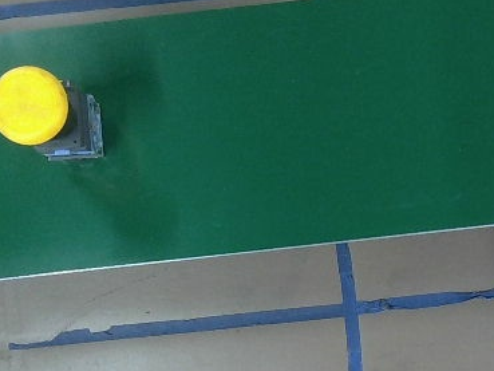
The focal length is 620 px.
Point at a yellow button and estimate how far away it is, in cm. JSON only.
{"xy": [28, 105], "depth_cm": 32.3}
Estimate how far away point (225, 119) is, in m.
0.383
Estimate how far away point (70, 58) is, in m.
0.382
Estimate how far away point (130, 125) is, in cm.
38.3
